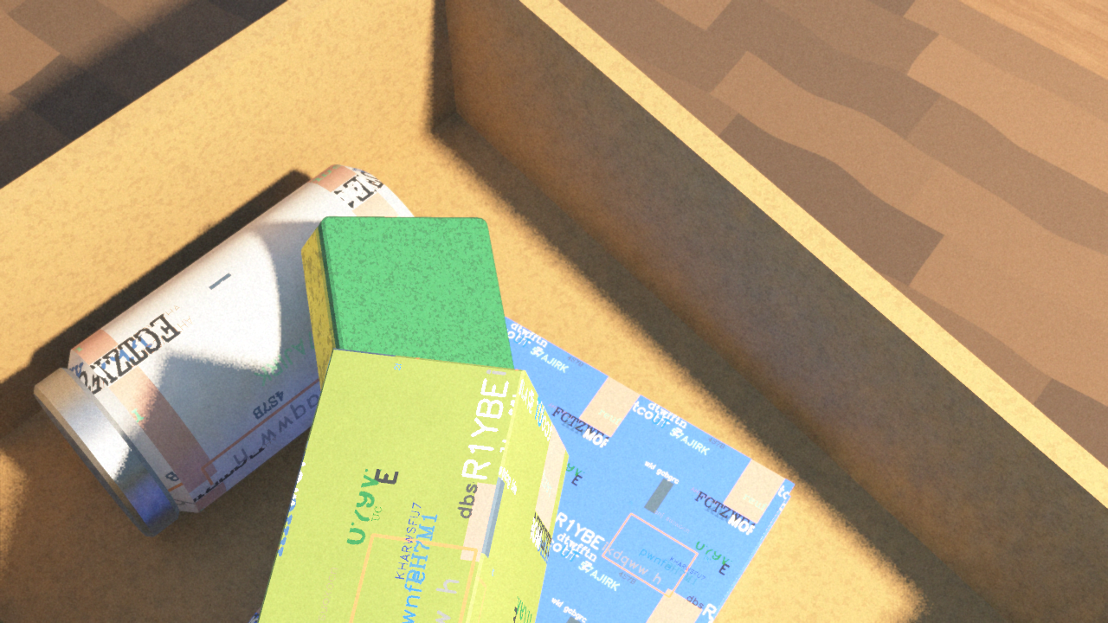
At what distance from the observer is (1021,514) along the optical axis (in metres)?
0.51

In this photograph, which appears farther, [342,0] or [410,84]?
[410,84]

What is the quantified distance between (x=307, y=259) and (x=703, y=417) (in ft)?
0.57

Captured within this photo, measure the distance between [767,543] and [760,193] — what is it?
14.4 cm

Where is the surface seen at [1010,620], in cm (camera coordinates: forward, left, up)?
(57.0, -17.0, -11.5)

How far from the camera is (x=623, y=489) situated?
0.58m

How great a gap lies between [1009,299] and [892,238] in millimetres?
55

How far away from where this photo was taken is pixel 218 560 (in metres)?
0.59

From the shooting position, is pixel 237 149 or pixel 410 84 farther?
pixel 410 84

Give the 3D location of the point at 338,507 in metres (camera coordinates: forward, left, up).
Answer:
(0.426, 0.060, -0.055)

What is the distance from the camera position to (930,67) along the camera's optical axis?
2.303ft

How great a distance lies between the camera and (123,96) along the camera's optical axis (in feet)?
2.29

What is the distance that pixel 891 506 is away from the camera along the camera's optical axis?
58.9 cm

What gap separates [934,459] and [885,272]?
13.1 cm

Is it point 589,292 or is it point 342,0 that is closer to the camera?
point 342,0

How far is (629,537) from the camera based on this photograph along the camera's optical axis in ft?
1.89

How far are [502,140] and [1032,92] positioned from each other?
0.796 ft

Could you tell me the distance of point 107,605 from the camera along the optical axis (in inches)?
22.75

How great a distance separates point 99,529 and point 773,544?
0.855 feet

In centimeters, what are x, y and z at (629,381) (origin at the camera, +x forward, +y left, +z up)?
(62.2, -3.1, -2.8)

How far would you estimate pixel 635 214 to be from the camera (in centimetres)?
60.6
